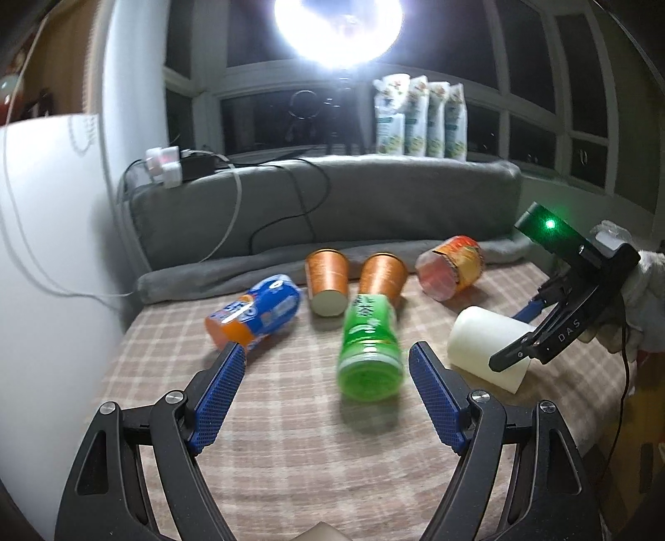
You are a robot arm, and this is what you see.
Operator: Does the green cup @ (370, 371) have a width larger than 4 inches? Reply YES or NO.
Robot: NO.
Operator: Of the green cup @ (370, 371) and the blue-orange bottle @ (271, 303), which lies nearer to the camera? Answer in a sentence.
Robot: In this photo, of the green cup @ (370, 371) and the blue-orange bottle @ (271, 303), the one closer to the camera is the green cup.
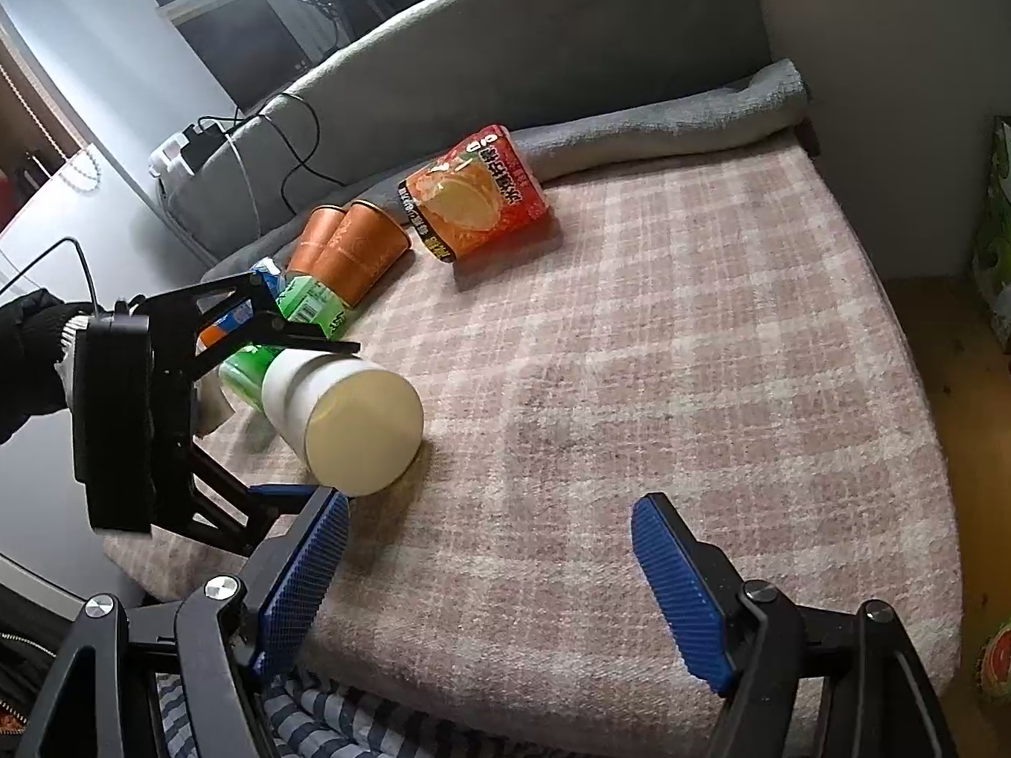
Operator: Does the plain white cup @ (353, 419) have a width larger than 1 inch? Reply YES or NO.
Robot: YES.
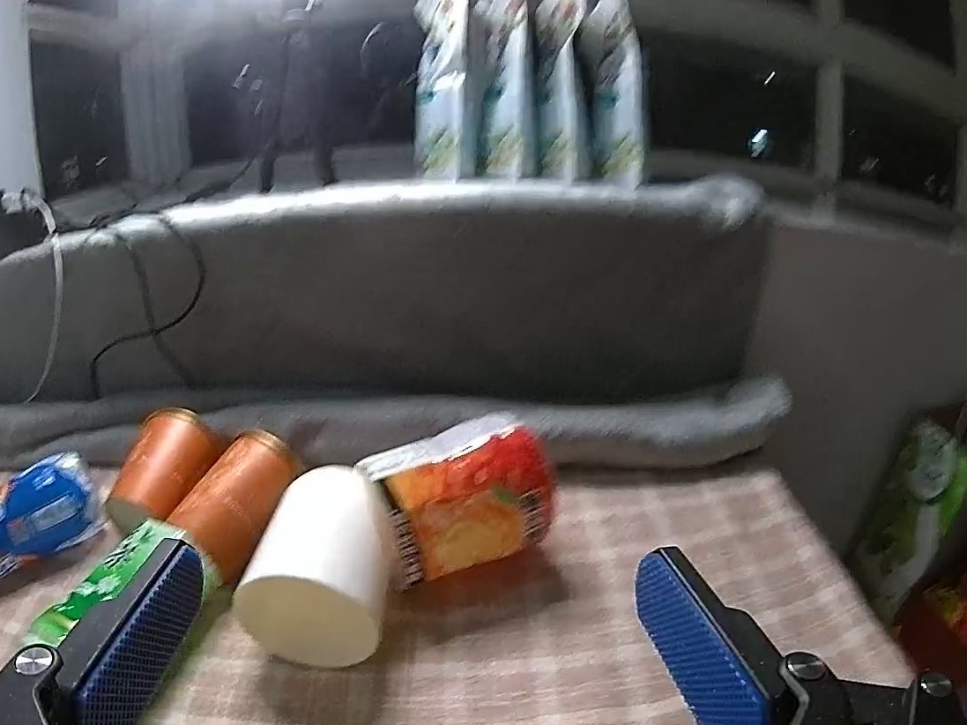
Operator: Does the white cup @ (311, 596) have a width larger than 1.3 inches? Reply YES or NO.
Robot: YES.
